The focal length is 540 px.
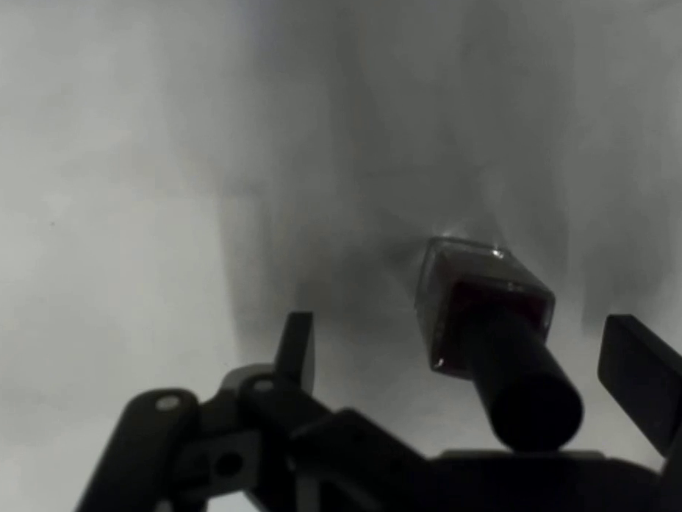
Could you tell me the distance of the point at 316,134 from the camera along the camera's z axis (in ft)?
0.53

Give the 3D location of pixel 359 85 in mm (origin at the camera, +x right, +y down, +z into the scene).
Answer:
(6, -50, 159)

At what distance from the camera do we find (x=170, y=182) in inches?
6.62

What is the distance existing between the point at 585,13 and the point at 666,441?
0.12 m

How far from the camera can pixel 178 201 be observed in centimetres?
17.0

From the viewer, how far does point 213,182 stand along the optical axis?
16.8 cm

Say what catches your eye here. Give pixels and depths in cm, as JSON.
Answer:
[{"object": "dark red bottle", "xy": [483, 309], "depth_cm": 13.0}]

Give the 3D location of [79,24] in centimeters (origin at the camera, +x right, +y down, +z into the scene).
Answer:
(-7.5, -6.6, 15.7)

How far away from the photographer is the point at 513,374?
9.9cm

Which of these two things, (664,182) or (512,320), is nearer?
(512,320)

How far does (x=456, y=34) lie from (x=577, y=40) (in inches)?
1.37

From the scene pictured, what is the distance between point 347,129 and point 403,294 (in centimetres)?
5.6

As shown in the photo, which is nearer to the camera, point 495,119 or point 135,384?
point 495,119

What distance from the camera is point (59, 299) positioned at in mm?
180

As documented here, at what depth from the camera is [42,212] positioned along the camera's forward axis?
0.17 meters

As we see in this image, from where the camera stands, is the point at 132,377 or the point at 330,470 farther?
the point at 132,377

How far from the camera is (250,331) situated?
0.18 meters
